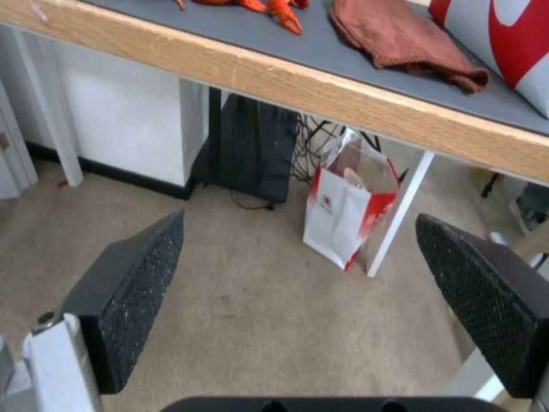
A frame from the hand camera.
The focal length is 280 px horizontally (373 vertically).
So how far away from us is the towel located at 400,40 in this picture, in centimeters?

approximately 25.9 centimeters

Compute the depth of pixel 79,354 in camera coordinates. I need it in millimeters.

approximately 61 millimeters

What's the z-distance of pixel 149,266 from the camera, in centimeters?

approximately 8.6 centimeters

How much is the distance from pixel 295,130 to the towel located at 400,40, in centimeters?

approximately 126.7 centimeters

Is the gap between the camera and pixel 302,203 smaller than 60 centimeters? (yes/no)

no

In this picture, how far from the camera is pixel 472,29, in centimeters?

approximately 33.8 centimeters

